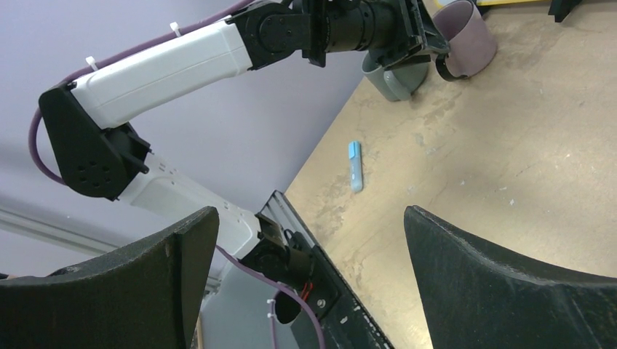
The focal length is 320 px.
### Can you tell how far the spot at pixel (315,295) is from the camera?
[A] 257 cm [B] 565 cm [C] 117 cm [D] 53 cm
D

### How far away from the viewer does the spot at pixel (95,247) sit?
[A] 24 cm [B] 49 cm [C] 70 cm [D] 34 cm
C

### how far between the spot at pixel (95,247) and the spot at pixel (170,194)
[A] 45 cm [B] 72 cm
A

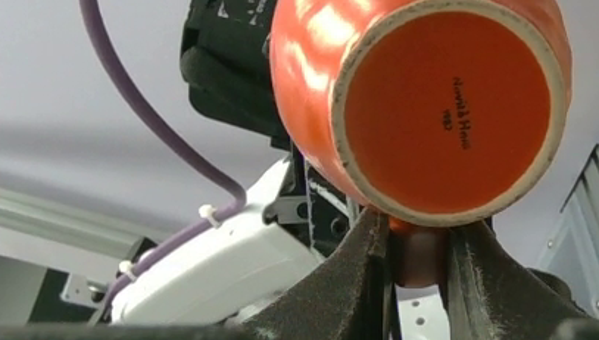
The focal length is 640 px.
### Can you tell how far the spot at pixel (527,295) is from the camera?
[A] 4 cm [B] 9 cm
B

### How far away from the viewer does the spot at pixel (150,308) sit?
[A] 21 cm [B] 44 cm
B

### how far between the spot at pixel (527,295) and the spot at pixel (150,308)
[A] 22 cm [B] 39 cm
B

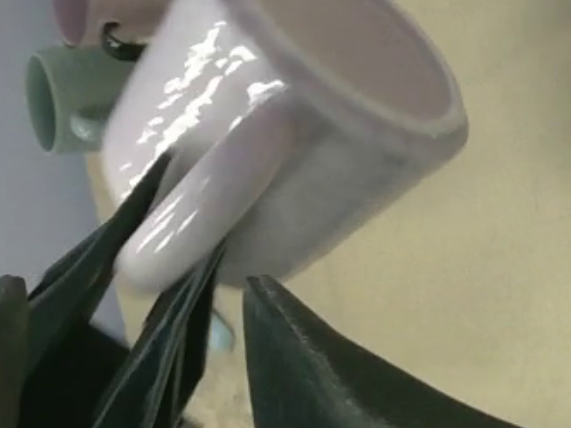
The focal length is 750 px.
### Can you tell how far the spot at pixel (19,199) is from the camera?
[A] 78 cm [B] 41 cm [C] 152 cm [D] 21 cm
A

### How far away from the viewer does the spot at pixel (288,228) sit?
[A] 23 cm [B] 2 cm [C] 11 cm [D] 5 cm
A

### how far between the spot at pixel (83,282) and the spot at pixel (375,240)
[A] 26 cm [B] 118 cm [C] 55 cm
A

